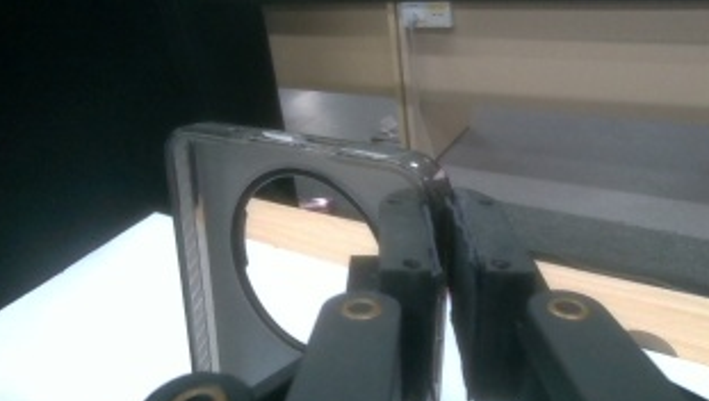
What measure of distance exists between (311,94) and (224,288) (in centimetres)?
288.6

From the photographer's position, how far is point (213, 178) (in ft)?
0.565

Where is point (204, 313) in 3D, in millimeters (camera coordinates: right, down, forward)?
(-56, 42, 190)

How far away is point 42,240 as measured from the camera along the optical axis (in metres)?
1.216

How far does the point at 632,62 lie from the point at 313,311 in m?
1.331

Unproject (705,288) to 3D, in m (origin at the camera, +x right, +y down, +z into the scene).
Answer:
(0.948, 0.238, 1.268)

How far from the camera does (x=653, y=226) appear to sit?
150.8 cm

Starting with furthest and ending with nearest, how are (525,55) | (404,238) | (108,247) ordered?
1. (525,55)
2. (108,247)
3. (404,238)

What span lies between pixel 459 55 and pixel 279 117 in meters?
0.626

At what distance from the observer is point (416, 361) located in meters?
0.081

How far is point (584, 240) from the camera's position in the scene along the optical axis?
1.507m

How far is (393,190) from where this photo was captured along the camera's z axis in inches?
5.04

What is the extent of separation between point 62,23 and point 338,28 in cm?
88.8

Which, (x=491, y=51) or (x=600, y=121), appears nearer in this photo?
(x=491, y=51)

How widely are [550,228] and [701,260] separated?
429 mm

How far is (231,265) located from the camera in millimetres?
181

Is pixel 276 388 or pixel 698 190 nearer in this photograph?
pixel 276 388

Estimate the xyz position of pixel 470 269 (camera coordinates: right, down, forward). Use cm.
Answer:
(1.9, 1.1, 8.0)

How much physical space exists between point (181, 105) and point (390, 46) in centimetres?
71.9

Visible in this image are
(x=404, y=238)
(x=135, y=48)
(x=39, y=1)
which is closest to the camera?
(x=404, y=238)

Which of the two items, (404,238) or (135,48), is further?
(135,48)

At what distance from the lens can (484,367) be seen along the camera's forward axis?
0.078m

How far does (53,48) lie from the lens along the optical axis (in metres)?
1.182
